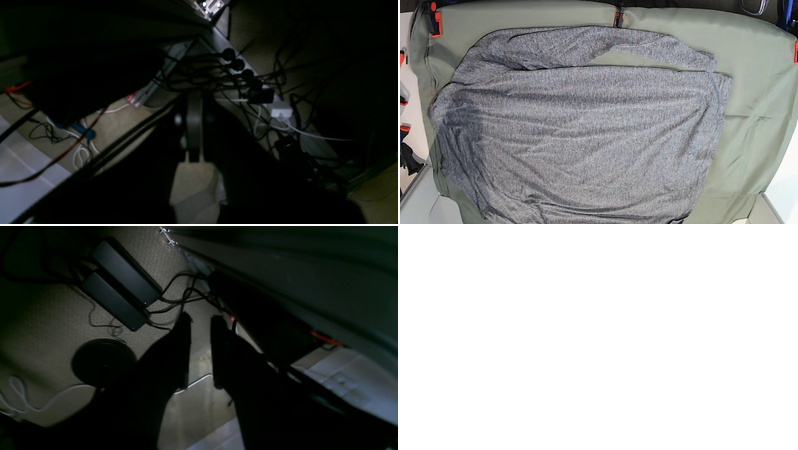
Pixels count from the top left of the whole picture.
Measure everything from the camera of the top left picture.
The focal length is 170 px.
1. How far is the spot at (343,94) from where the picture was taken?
Approximately 65.6 centimeters.
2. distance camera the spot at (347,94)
About 65.2 centimeters.
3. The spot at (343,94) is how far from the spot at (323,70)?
They're about 12.5 centimeters apart.
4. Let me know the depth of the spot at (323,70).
Maybe 64.5 centimeters.
